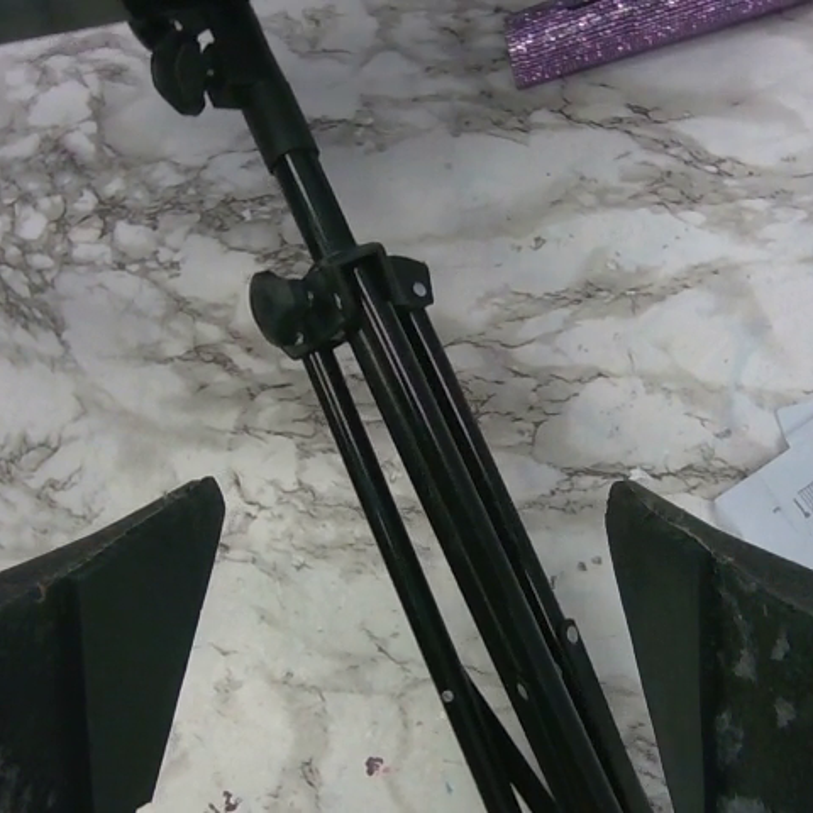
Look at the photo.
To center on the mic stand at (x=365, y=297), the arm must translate left.
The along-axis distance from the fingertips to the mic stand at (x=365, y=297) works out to 9 cm.
